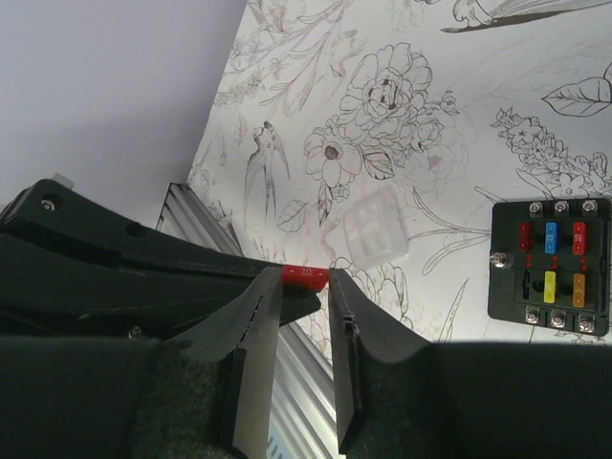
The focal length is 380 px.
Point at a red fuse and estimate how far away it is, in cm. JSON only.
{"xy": [579, 248], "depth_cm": 21.7}
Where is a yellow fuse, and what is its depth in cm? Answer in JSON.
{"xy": [549, 276], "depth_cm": 22.8}
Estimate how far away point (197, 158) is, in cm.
67.5
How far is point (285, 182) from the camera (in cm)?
47.8
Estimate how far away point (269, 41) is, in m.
0.541
